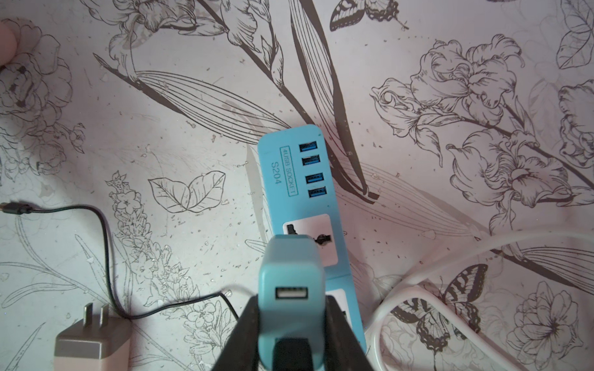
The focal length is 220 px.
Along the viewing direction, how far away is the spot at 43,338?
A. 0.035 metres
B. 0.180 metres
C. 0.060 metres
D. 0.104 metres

B.

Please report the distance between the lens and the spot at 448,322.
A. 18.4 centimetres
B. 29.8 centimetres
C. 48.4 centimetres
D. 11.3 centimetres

A.

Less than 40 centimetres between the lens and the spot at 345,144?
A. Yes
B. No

A.

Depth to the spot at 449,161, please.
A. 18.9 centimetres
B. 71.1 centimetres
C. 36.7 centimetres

A.

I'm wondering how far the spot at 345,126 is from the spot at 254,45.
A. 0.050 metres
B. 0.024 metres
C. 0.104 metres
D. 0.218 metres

C.

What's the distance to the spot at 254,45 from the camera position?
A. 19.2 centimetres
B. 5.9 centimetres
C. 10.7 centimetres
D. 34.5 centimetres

A.

